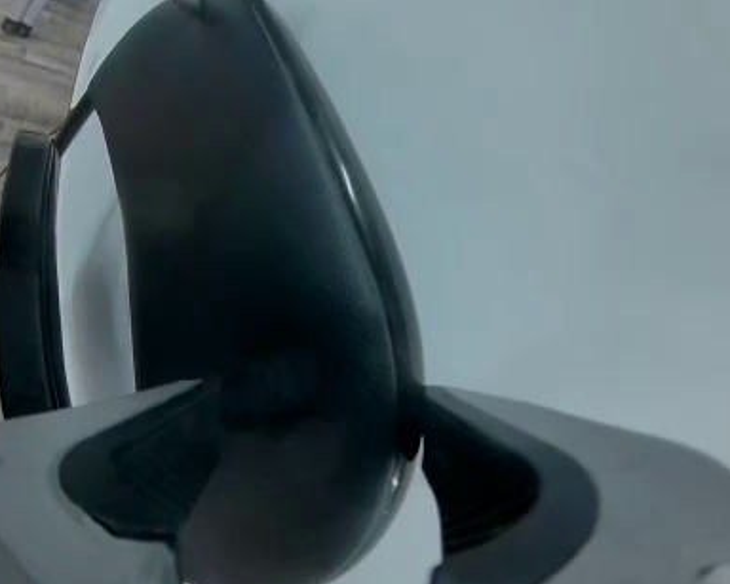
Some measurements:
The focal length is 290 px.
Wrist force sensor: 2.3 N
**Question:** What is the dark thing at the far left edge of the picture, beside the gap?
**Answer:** A black chair armrest

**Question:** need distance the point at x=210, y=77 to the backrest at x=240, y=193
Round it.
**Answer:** ~6 centimetres

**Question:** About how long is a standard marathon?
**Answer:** About 42.2 kilometres

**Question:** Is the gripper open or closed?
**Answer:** The gripper is open, with its two fingers apart.

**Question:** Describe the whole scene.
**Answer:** A black, smooth-looking office chair appears sideways against a plain pale wall, with part of an armrest on the left. Two grey gripper fingers with dark inner pads reach in from the bottom corners. A bit of wood-look floor shows at the top left.

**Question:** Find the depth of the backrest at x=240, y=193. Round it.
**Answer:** ~11 centimetres

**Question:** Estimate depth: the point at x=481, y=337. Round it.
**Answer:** ~12 centimetres

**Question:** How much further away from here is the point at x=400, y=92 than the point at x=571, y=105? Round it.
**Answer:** ~3 centimetres

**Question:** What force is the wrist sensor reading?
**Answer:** The wrist sensor is reading 2.3 N.

